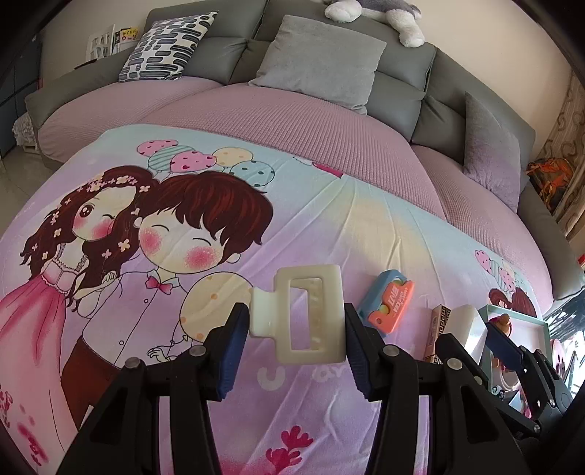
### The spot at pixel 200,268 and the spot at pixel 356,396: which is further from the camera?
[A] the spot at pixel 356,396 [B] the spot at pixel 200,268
[B] the spot at pixel 200,268

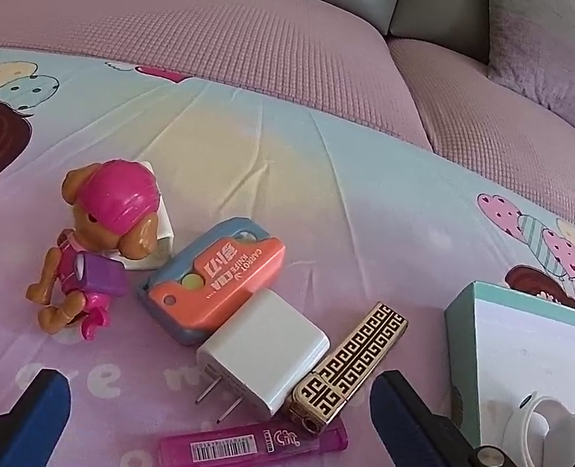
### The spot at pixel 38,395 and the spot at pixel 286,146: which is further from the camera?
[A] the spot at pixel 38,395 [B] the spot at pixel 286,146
[B] the spot at pixel 286,146

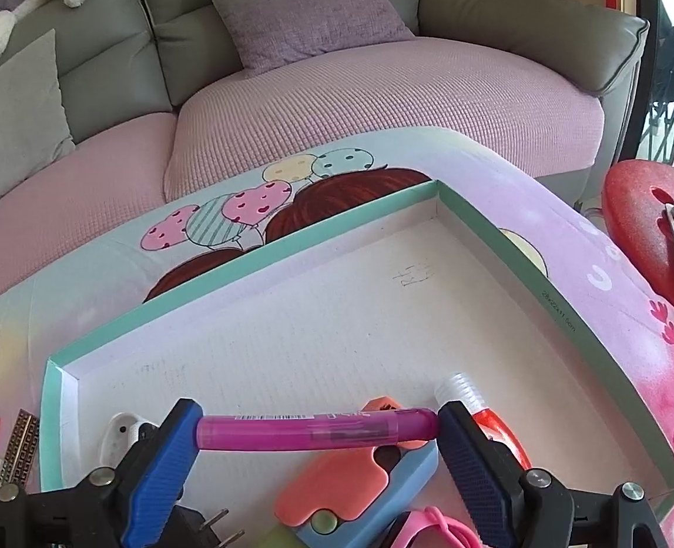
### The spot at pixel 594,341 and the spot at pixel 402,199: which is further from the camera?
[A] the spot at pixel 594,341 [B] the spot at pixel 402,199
[B] the spot at pixel 402,199

